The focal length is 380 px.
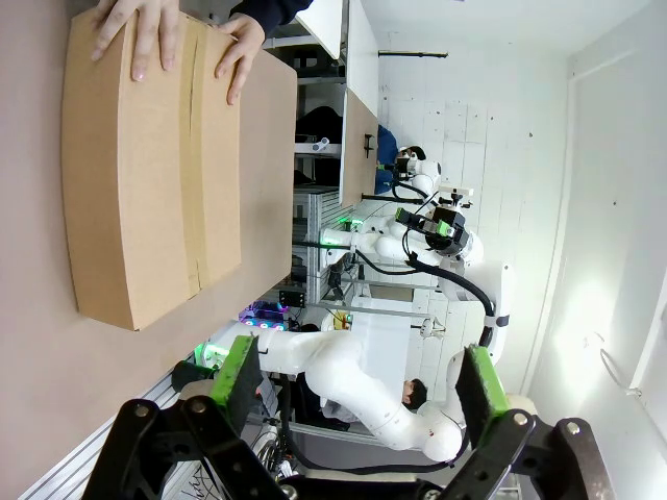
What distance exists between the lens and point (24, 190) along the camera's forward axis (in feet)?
0.96

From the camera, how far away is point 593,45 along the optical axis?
6.703ft

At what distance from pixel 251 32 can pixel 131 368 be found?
0.52m

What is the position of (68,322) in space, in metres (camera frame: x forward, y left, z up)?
(0.367, 0.315, -0.079)

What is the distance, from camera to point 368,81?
7.244ft

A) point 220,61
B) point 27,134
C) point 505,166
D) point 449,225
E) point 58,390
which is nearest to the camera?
point 27,134

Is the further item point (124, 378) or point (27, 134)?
point (124, 378)

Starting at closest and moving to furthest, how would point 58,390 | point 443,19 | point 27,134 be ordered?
point 27,134 < point 58,390 < point 443,19

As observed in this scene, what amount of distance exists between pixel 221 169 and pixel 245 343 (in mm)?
419

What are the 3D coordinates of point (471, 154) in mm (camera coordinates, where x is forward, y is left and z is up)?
(2970, -1158, 848)

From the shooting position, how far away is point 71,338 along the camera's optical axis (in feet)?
1.22

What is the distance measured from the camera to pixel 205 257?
488 millimetres

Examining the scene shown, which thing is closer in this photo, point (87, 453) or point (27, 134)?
point (27, 134)

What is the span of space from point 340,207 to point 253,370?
6.932 feet

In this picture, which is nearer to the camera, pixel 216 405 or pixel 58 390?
pixel 216 405

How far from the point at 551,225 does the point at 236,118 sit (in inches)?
123.07

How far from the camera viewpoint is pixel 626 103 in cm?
179.6

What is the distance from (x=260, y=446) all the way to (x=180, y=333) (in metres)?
0.62

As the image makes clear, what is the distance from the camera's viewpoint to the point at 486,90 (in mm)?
2763

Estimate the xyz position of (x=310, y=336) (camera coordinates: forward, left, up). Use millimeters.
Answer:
(918, 59, -201)

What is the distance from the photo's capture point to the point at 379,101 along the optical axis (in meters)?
3.06

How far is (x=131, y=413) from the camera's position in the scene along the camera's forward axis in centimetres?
9.0

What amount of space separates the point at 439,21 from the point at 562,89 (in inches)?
49.49
